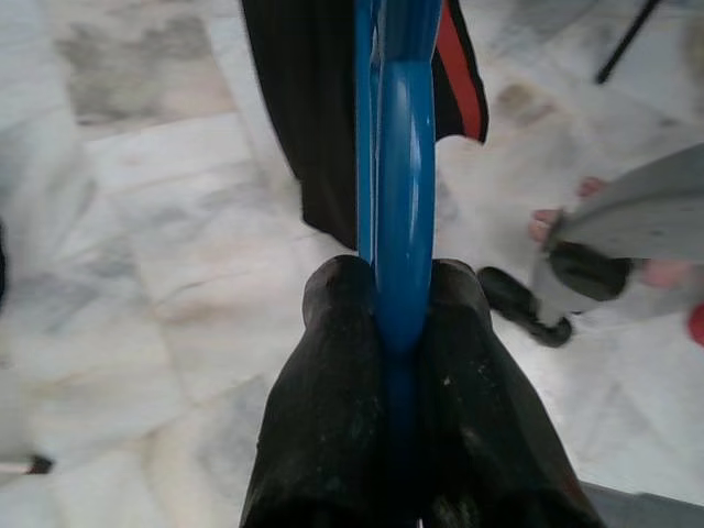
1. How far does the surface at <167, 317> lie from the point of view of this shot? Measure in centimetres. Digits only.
77.1
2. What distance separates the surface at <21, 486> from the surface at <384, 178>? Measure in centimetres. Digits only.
91.1
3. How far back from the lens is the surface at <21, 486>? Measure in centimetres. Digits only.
70.8
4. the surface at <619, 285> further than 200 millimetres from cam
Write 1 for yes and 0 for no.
1
